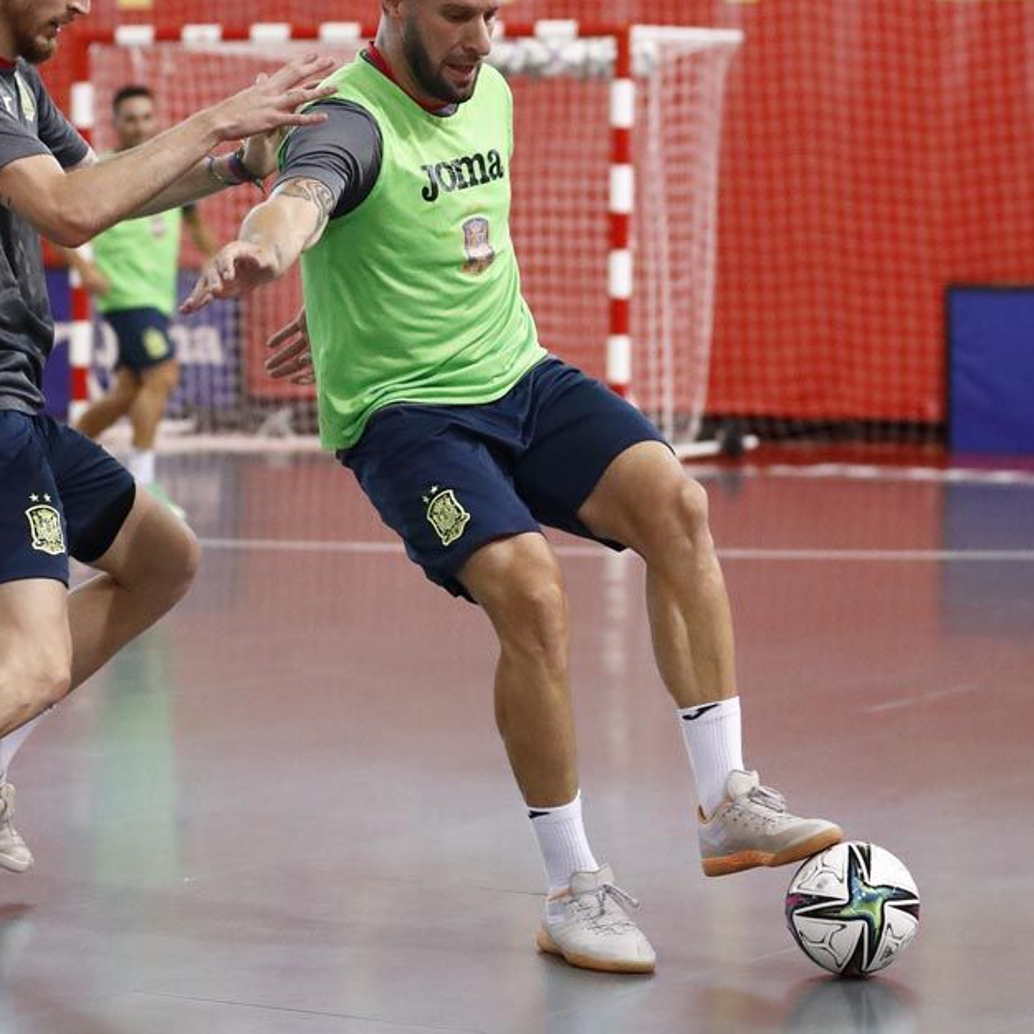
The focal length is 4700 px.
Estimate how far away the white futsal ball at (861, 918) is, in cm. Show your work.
Endpoints: (853, 841), (853, 978)
Real span ≈ 25.6 cm
Span in the image = 978 − 841 = 137 px
Depth = focal length × real span / span in the image = 4700 × 25.6 / 137 = 878.2 cm
